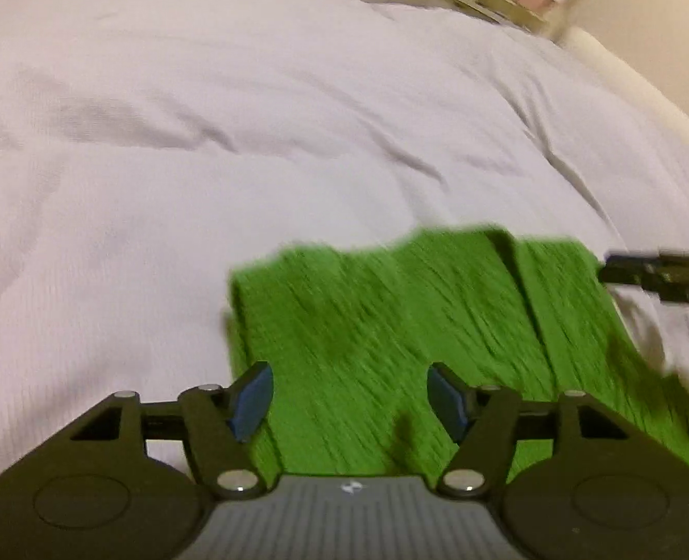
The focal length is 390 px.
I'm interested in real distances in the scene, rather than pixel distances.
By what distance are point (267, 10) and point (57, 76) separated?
0.394 m

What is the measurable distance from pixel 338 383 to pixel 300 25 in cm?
52.6

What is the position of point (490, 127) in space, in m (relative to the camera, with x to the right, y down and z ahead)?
(0.188, -0.198, 0.448)

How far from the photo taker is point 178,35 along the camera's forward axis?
0.331 metres

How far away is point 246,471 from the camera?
0.063 meters

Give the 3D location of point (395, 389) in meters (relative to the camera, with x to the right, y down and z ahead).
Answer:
(0.023, 0.050, 0.170)

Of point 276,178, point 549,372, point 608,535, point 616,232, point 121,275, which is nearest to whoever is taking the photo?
point 608,535

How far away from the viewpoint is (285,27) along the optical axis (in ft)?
1.460

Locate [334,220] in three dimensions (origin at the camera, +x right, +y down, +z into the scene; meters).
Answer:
(-0.006, -0.038, 0.245)

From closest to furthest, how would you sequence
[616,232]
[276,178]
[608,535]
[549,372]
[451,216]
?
[608,535] → [549,372] → [276,178] → [451,216] → [616,232]

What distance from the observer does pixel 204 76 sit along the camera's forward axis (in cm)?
28.9

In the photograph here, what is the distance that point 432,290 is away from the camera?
0.214 metres

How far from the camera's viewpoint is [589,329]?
0.248m

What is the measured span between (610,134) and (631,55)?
103.1cm

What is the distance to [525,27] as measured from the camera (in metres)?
1.335

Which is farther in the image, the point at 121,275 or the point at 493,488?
the point at 121,275

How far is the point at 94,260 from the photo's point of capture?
0.159 m

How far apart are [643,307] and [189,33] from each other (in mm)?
584

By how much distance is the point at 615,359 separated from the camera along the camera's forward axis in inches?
9.47

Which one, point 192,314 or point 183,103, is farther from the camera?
point 183,103

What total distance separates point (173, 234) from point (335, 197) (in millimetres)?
114

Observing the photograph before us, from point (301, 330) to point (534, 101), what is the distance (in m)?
0.574
